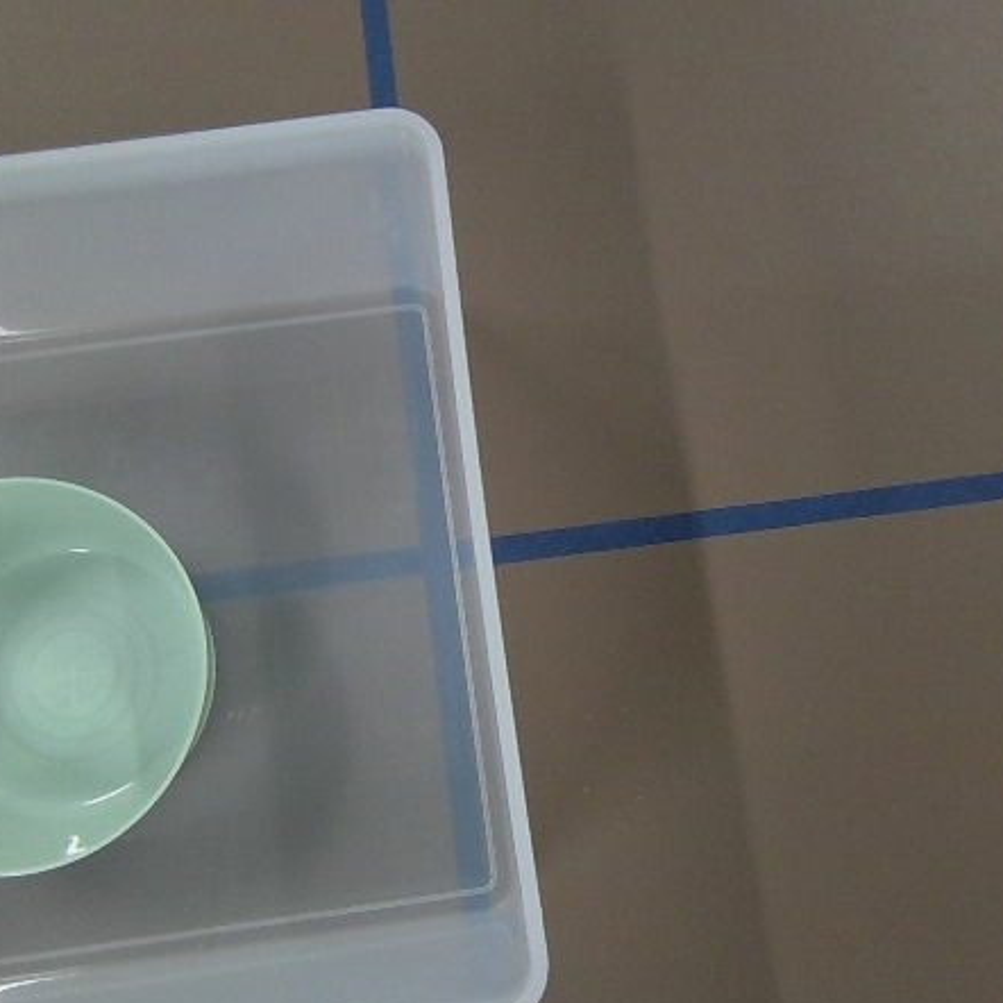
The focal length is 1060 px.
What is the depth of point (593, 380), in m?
0.385
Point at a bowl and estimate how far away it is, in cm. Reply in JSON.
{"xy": [19, 675], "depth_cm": 36.6}
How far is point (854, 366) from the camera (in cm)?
38.8
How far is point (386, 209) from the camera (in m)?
0.329
